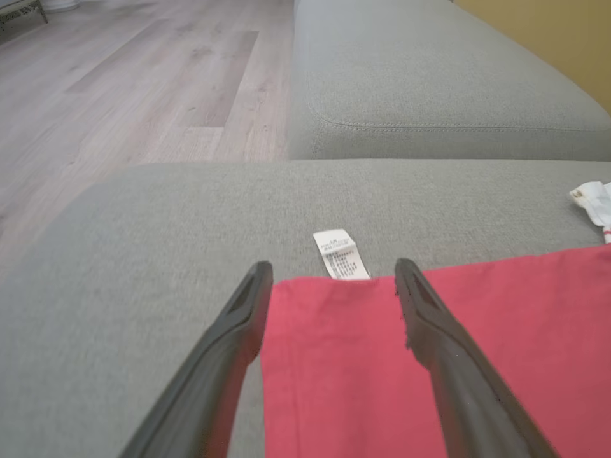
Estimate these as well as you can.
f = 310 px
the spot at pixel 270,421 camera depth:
153 millimetres
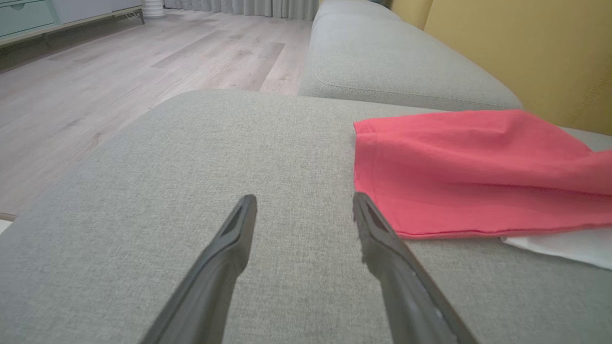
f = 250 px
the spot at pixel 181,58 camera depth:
1677 millimetres
